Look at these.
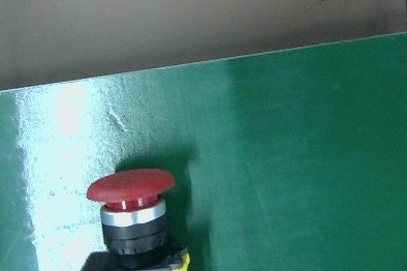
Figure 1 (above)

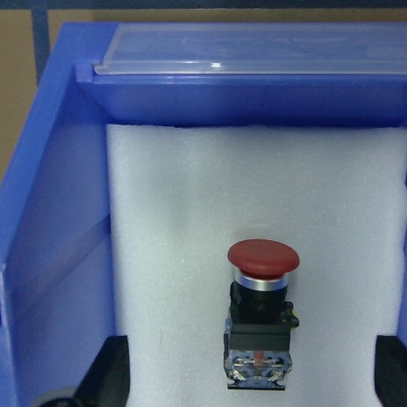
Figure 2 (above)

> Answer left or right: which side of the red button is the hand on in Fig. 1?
right
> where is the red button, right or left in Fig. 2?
right
